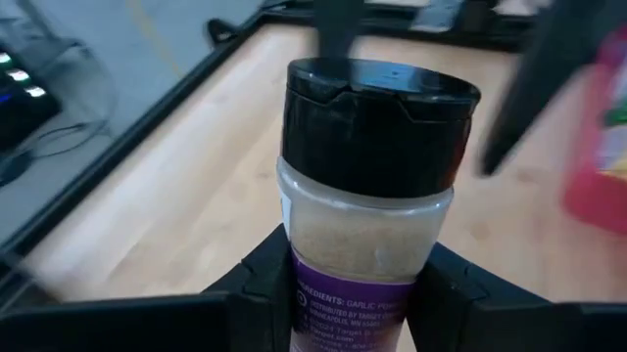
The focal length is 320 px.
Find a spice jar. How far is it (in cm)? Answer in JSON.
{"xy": [377, 122], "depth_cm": 6.1}
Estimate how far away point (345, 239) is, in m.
0.071
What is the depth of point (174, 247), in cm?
33.0
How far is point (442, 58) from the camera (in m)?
0.462
